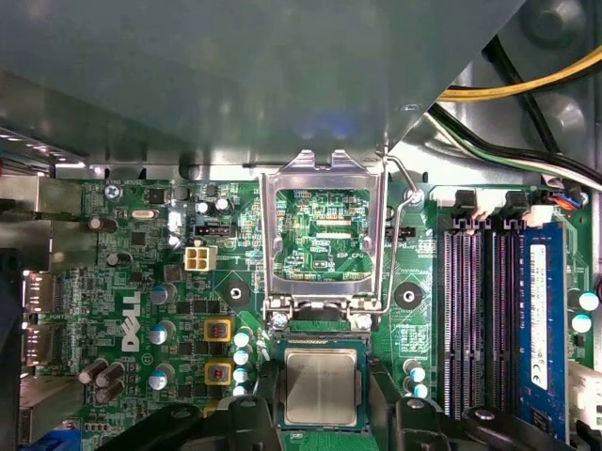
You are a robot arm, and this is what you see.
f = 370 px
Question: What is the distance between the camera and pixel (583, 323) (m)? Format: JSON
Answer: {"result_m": 0.152}

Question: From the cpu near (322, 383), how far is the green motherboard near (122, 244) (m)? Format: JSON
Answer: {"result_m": 0.106}

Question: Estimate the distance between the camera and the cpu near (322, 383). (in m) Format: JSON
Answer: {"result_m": 0.153}

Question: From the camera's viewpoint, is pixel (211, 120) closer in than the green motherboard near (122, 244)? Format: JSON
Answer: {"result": true}

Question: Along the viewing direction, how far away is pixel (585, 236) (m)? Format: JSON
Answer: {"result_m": 0.162}

